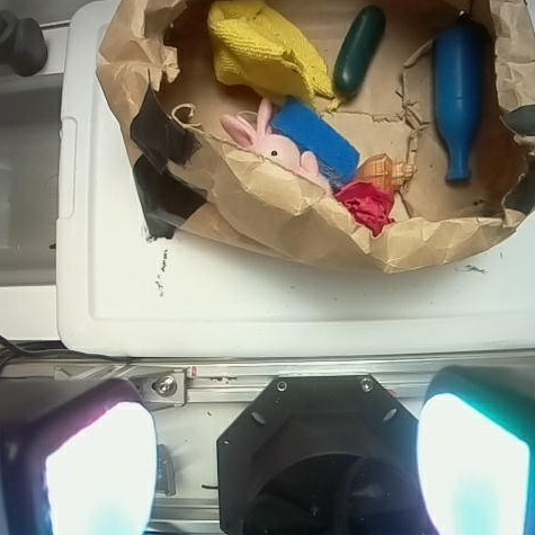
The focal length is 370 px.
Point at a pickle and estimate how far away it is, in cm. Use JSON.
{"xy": [358, 50], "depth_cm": 27.4}
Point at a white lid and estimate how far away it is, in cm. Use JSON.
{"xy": [304, 300], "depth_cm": 27.0}
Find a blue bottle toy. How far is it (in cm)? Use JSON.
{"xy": [457, 89], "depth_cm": 25.9}
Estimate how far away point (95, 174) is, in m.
0.277
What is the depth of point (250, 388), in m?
0.276
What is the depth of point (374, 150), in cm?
28.5
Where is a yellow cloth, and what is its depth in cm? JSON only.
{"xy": [264, 45], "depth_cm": 21.9}
